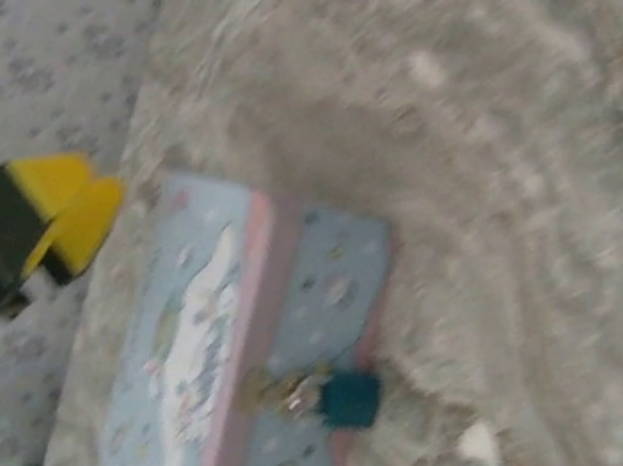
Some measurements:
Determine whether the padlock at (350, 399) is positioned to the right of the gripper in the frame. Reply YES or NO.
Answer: YES
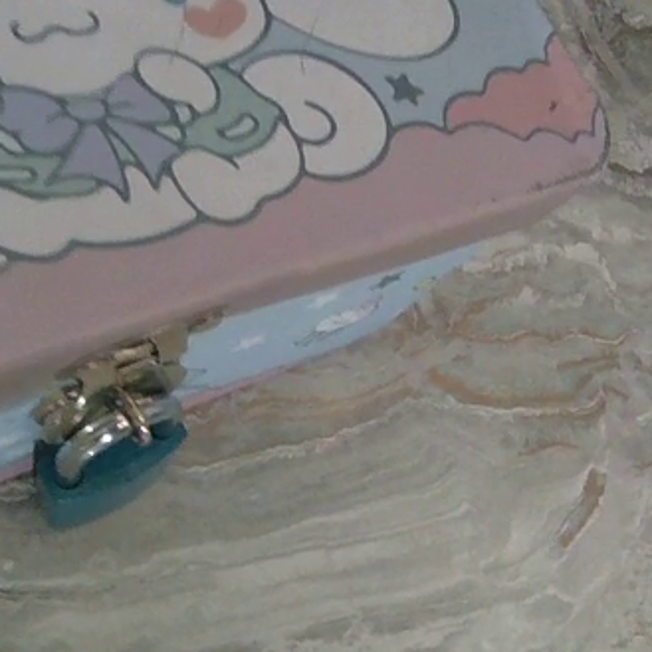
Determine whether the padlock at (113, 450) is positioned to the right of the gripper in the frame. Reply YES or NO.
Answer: NO
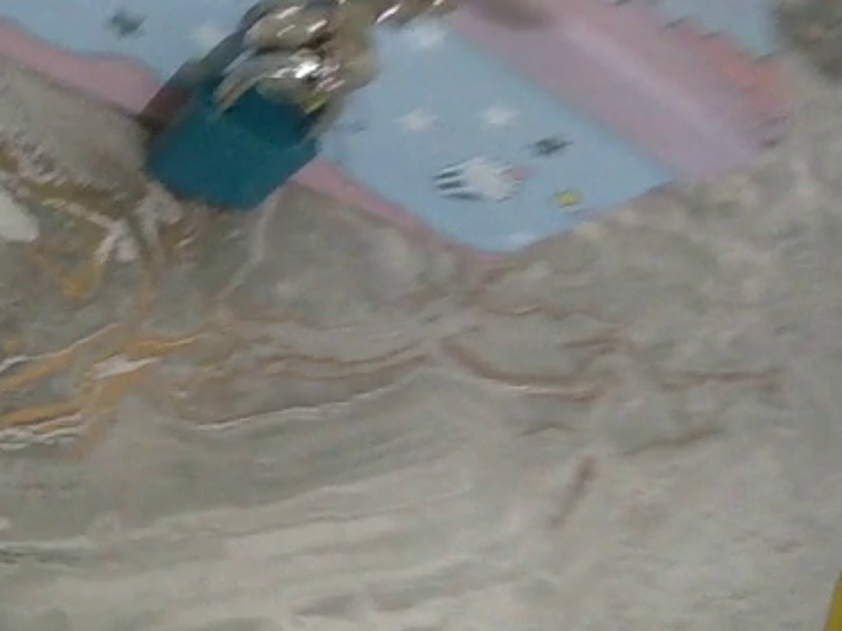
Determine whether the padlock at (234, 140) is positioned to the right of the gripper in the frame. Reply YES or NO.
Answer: NO
